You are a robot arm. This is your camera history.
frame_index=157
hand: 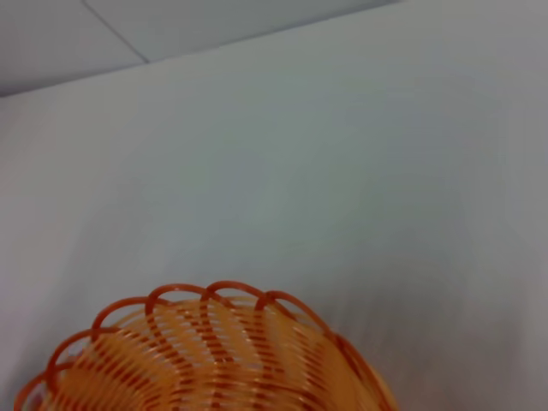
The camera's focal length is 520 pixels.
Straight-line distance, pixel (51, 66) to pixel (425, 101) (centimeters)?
around 49.4 centimeters

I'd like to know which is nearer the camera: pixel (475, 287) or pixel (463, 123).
pixel (475, 287)

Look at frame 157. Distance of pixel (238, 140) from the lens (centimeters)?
around 41.5 centimeters

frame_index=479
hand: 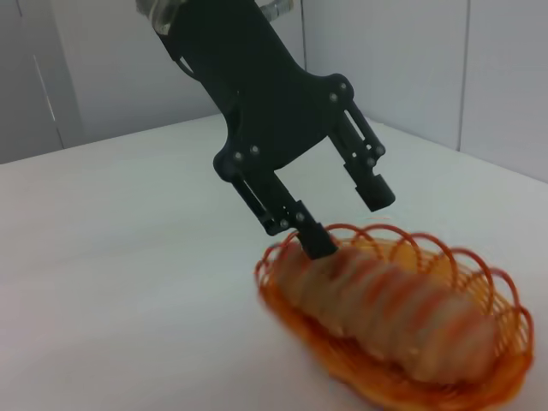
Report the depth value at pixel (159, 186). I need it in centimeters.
around 67.5 centimeters

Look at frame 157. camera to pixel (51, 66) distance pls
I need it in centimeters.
around 63.8 centimeters

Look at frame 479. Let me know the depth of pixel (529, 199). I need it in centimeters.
around 53.1 centimeters

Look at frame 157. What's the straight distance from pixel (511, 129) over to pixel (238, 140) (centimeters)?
around 20.6 centimeters

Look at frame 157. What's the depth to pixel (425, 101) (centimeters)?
around 32.8 centimeters

